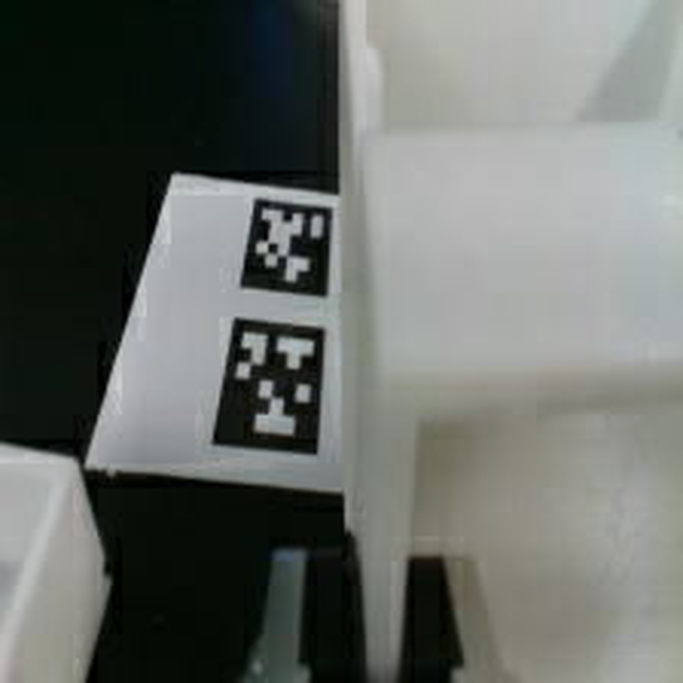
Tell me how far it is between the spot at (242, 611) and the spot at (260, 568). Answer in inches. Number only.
0.5
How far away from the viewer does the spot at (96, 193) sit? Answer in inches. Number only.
11.4
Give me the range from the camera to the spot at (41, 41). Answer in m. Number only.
0.371
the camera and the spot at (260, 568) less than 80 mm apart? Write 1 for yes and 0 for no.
0
